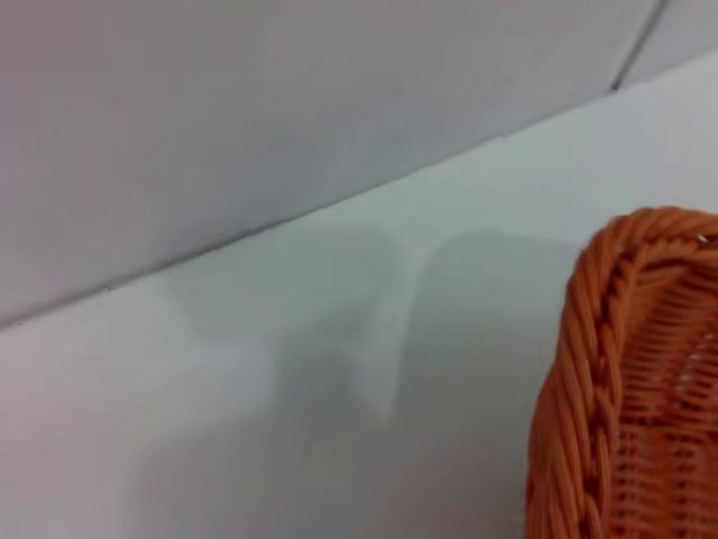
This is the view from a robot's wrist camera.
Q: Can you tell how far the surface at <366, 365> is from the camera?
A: 0.312 meters
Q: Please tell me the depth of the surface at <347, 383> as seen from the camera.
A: 0.309 meters
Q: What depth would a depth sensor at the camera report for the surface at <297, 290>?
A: 0.326 meters
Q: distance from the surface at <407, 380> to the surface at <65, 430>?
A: 0.152 meters
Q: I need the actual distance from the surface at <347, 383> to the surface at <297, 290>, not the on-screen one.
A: 0.051 meters
